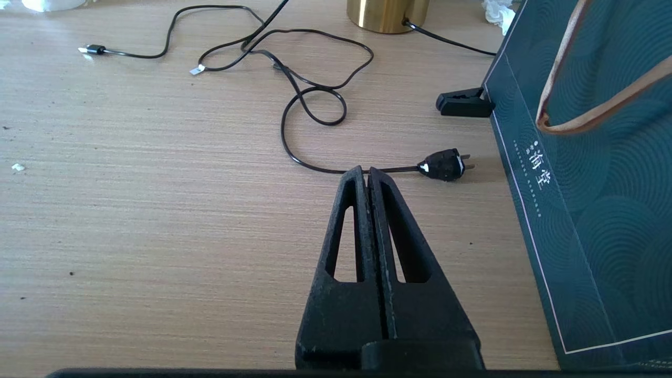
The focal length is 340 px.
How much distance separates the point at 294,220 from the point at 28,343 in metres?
0.228

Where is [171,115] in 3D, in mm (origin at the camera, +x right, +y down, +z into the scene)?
(-199, -89, 401)

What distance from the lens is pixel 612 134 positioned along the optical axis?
0.241 m

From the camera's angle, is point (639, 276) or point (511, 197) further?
point (511, 197)

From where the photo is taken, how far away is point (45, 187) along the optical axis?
336 mm

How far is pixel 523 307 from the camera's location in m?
0.304

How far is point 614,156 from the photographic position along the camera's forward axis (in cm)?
23.8

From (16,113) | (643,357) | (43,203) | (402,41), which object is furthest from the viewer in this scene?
(402,41)

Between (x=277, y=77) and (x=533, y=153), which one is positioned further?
(x=277, y=77)

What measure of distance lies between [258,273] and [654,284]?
28.2 cm

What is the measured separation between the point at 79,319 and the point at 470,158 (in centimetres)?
41.4

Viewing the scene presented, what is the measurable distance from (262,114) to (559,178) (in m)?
0.320

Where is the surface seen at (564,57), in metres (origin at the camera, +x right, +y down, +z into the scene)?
(0.195, -0.115, 0.288)

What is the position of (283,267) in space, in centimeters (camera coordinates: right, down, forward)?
(-5.0, 7.0, 30.6)

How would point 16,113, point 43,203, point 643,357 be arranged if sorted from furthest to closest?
point 16,113 > point 43,203 > point 643,357

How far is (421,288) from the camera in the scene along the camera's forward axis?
0.079 metres

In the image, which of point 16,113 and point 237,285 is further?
point 16,113

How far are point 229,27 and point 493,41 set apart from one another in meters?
0.409

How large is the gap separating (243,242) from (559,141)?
0.991ft

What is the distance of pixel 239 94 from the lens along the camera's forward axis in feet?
1.401

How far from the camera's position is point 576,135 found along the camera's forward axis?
278 millimetres

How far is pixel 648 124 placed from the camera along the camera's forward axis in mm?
213

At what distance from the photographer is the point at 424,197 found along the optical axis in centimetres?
36.2
